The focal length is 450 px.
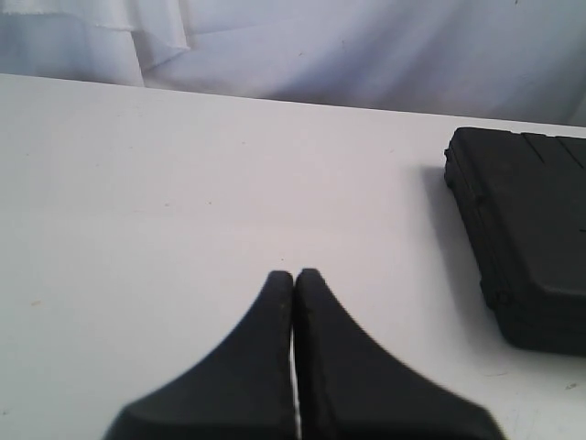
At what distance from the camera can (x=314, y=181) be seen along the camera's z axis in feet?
1.642

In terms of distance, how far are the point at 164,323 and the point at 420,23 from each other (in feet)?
2.208

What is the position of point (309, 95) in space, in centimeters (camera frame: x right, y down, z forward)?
(3.5, -19.3, 84.0)

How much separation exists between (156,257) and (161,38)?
54.0 centimetres

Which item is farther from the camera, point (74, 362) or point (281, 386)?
point (74, 362)

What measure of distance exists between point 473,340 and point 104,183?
37.8 centimetres

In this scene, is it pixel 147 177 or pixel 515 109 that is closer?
pixel 147 177

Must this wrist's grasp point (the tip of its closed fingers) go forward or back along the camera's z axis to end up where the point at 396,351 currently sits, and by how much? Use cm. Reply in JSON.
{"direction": "forward", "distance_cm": 20.0}

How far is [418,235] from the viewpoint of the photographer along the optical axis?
1.411ft

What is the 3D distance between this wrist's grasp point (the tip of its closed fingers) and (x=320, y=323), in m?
0.034

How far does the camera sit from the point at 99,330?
0.322m

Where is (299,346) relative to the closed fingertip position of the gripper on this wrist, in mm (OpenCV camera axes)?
(0, 0, -21)

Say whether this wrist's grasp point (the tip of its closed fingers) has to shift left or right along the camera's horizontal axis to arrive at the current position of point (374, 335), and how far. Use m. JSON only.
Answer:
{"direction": "right", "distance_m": 0.060}

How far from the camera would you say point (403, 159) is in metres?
0.553

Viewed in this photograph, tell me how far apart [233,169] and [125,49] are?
407 millimetres

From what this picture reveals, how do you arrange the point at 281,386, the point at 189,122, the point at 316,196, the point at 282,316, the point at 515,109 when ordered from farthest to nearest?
the point at 515,109 > the point at 189,122 > the point at 316,196 > the point at 282,316 > the point at 281,386

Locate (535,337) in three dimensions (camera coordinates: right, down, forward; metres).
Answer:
(0.168, 0.095, 0.315)

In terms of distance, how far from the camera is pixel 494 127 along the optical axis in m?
0.646

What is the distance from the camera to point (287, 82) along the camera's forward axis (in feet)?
2.718

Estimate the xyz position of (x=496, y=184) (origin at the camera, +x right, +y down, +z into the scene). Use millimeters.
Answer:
(183, -13, 404)

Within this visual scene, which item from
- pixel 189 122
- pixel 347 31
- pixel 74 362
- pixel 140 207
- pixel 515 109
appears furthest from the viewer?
pixel 515 109

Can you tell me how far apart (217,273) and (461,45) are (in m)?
0.647

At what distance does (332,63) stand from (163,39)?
302 mm

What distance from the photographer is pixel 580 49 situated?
2.561 feet

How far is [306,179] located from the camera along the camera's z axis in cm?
50.3

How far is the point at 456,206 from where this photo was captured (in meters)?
0.474

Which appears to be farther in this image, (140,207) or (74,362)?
(140,207)
